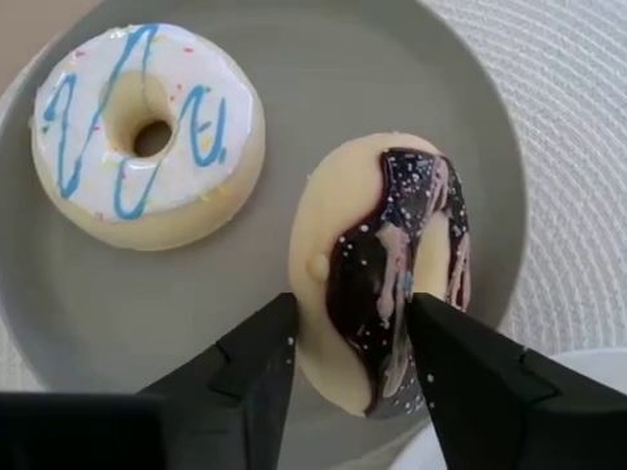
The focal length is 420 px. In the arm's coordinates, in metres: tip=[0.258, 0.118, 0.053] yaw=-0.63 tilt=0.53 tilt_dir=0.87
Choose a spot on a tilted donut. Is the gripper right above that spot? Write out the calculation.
Tilted donut: pixel (384, 266)
Where the gripper would land: (342, 312)
Error right in the picture ≈ 0.007 m
Error up in the picture ≈ 0.010 m
Picture right, in the arm's axes = (cos(yaw), sin(yaw)) = (cos(-0.63), sin(-0.63)) = (0.808, -0.589)
Picture up, in the arm's axes = (-sin(yaw), cos(yaw)) = (0.589, 0.808)
Move = error right × picture right + error up × picture up = 0.007 × (0.808, -0.589) + 0.010 × (0.589, 0.808) = (0.012, 0.004) m
New position = tip + move = (0.258, 0.118) + (0.012, 0.004) = (0.270, 0.122) m
Length of the move = √(0.012² + 0.004²) = 0.013 m
Lined up (within 0.02 m)? 0.013 < 0.02, so yes
